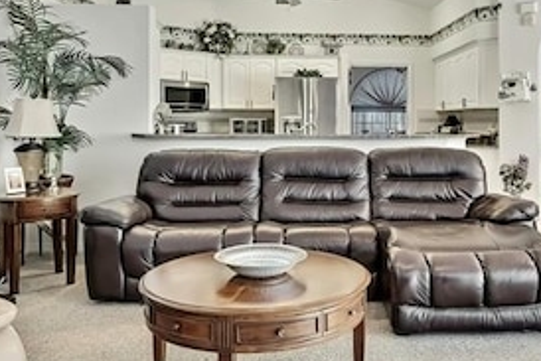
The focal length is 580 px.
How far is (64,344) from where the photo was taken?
11.1ft

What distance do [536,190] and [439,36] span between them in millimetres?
2857

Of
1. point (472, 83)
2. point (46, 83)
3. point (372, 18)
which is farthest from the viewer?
point (372, 18)

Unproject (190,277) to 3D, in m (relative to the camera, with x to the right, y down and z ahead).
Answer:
(-0.34, 0.42, 2.75)

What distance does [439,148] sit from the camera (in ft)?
14.6

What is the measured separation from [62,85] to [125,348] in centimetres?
242

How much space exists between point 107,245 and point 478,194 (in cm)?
265

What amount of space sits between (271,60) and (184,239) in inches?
193

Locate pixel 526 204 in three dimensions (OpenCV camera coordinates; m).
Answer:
(1.75, 0.16, 3.80)

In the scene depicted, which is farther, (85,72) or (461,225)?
(85,72)

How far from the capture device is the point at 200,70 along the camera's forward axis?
800cm

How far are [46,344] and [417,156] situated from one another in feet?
8.95

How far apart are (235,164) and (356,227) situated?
1.06 metres

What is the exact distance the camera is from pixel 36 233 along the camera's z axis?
5667 millimetres

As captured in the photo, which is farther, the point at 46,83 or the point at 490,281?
the point at 46,83

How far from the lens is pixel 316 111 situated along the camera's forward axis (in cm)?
832

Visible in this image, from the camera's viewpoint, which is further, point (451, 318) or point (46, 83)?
point (46, 83)

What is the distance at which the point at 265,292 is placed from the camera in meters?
2.47

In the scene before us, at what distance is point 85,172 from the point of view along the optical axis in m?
5.41

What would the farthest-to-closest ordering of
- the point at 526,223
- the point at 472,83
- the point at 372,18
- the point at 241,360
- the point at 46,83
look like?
the point at 372,18 → the point at 472,83 → the point at 46,83 → the point at 526,223 → the point at 241,360

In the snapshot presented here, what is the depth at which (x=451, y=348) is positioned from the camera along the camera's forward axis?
10.1 ft

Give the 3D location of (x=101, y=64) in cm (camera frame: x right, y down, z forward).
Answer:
(-146, -105, 521)

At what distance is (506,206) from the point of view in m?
3.84
